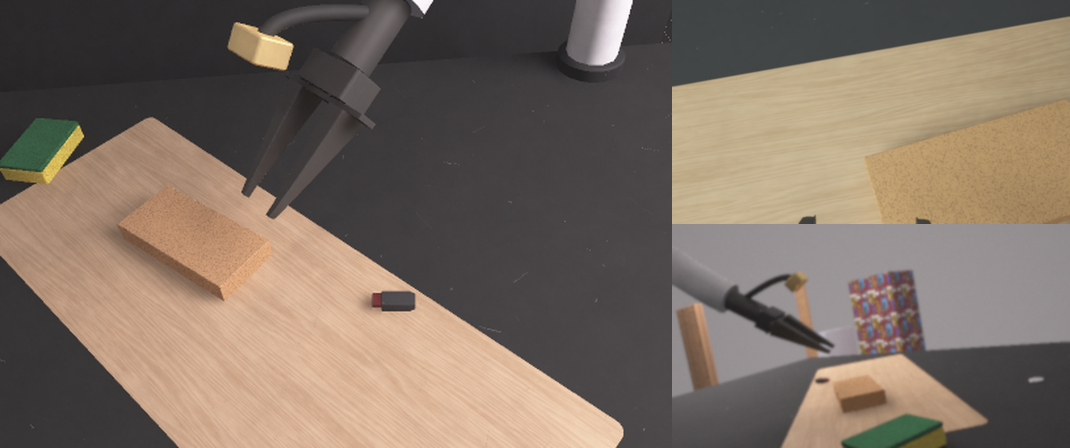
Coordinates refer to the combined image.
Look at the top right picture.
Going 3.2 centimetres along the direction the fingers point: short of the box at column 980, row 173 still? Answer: Yes.
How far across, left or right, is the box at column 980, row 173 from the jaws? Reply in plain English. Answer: I need to move sideways to line up with the box at column 980, row 173, and the move is 7.6 centimetres right.
